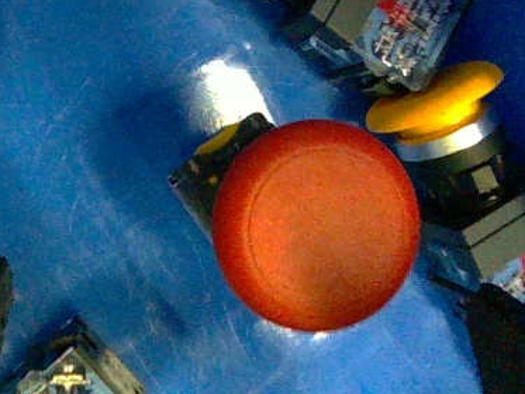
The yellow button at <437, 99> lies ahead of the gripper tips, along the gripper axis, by 5 cm.
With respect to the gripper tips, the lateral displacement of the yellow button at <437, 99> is 5 cm right.
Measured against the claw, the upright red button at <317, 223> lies right.
